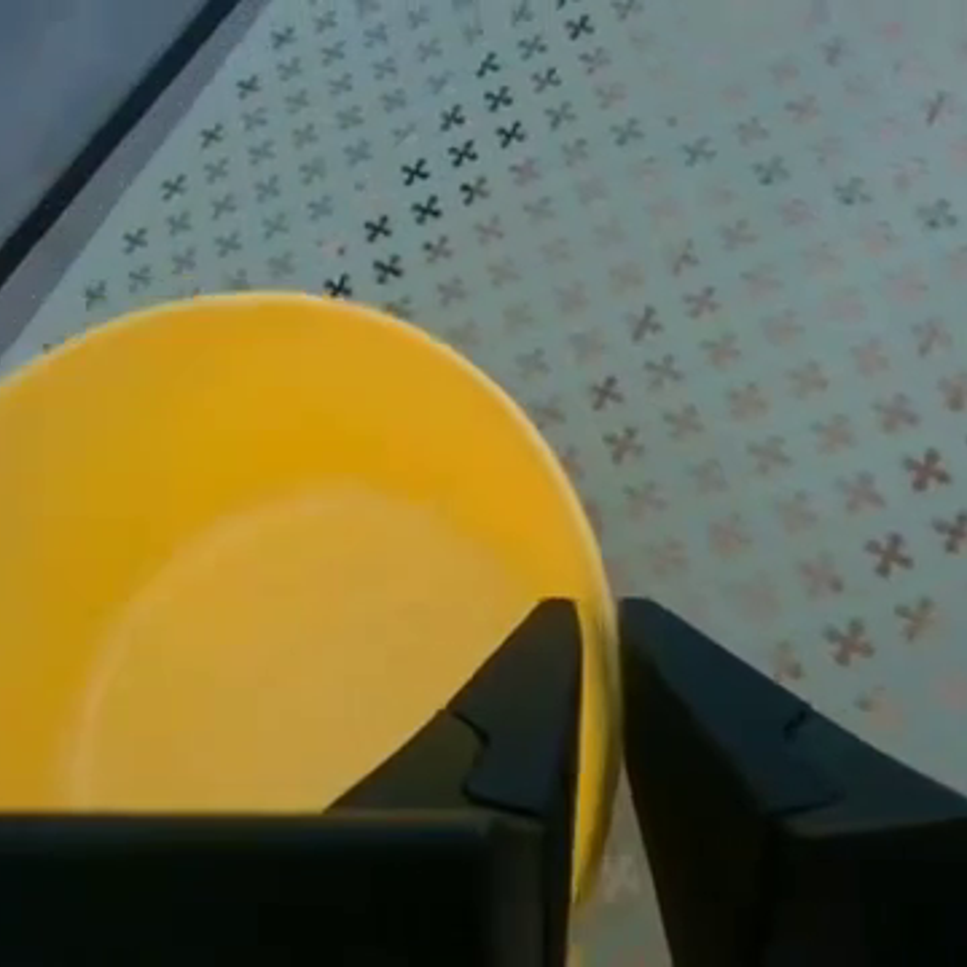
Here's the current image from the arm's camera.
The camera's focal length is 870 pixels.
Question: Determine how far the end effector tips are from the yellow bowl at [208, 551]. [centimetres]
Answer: 8.2

